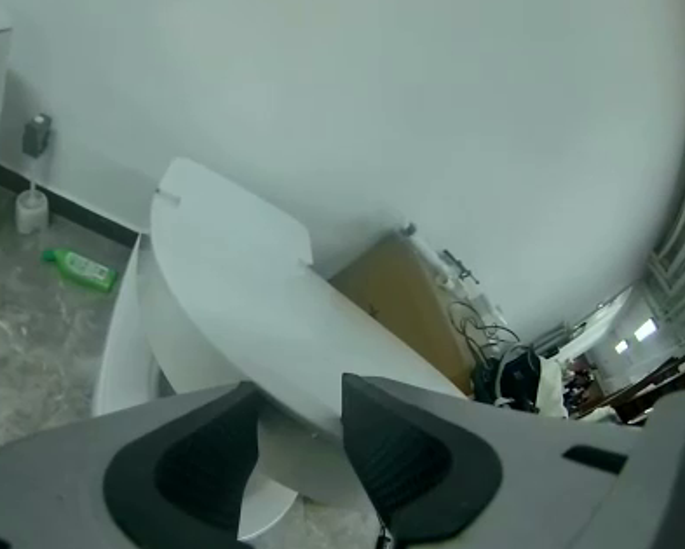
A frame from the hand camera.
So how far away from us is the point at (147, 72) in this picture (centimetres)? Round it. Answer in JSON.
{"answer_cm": 39}
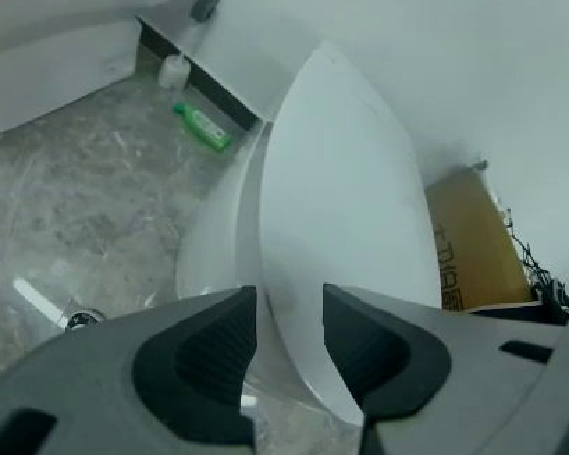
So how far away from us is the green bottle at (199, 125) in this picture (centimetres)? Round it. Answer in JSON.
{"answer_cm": 64}
